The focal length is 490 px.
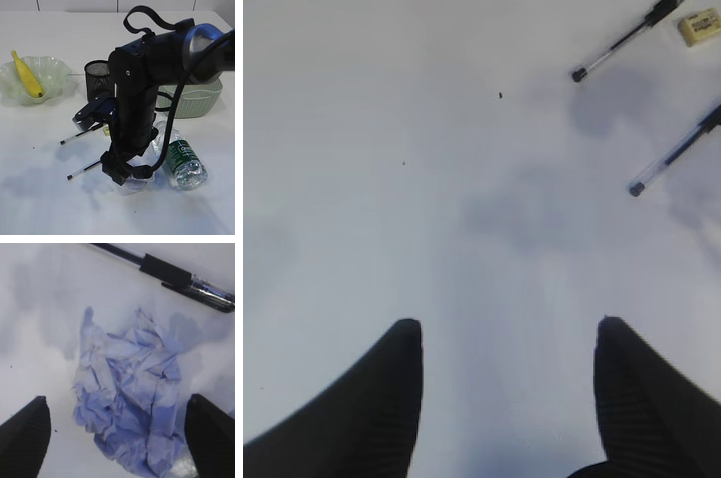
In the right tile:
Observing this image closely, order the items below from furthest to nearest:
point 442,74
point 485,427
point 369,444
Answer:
point 442,74
point 485,427
point 369,444

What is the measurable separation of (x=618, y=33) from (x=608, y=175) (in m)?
0.120

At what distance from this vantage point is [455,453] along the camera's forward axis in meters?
0.321

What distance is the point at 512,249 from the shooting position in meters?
0.348

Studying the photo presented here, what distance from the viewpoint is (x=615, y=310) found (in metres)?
0.354

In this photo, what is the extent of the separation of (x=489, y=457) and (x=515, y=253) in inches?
5.26

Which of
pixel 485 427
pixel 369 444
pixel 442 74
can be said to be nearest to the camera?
pixel 369 444

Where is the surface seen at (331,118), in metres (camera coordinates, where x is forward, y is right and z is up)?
(0.341, -0.102, 0.083)

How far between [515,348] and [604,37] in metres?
0.252

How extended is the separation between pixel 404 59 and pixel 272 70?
8.8 cm

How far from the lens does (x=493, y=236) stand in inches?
13.65

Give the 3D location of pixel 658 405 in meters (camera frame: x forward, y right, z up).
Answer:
(0.080, 0.029, -0.027)

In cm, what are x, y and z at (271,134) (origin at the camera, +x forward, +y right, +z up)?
(33.3, -13.9, 6.9)

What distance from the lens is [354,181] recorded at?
0.337m

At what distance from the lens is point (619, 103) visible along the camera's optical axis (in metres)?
0.381

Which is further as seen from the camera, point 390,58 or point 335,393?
point 390,58

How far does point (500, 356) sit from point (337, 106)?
0.204 metres

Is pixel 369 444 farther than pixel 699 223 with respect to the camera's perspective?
No

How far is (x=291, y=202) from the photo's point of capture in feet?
1.076

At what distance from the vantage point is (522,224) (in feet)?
1.154

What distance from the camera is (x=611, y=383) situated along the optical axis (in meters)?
0.105

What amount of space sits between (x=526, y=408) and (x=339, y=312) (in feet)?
0.450

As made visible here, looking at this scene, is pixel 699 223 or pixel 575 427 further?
pixel 699 223
